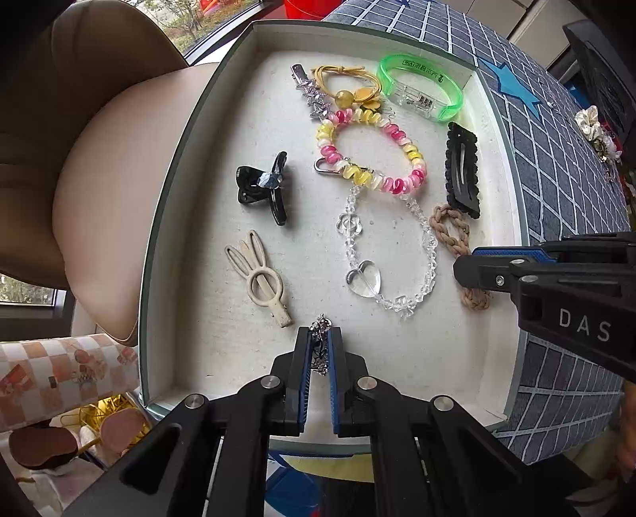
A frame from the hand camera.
When you look at this picture and think about how far things are from the camera, which would you say is nearer, pixel (241, 144) or pixel (338, 407)? -> pixel (338, 407)
How far is it from pixel (158, 344) over to pixel (257, 113)? -> roughly 162 millimetres
Is pixel (158, 344) more in the foreground than pixel (257, 113)? -> yes
depth of pixel (237, 110) -> roughly 144 millimetres
How far is pixel (423, 217) from me, looking through this camera? -> roughly 137 millimetres
I'm wondering how far pixel (241, 144) is from pixel (237, 110). -> roughly 35 millimetres
From where this photo was taken, how far away is pixel (309, 258)? -> roughly 134 millimetres
